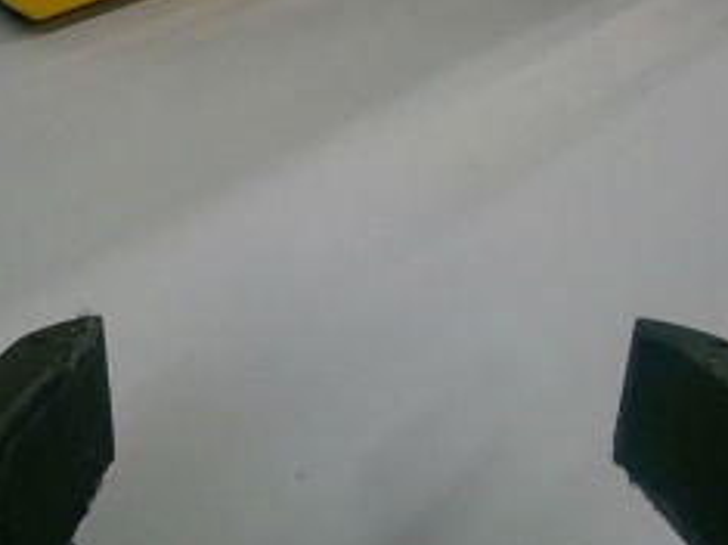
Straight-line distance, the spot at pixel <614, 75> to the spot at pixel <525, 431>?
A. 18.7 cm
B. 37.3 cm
A

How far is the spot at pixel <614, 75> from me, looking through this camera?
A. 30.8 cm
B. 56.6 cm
A

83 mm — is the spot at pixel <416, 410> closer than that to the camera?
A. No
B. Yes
A

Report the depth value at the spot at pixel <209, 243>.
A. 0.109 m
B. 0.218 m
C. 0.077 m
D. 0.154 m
B

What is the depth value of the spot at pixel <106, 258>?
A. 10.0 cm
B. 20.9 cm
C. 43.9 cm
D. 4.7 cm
B

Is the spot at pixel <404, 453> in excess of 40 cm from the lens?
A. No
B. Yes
A

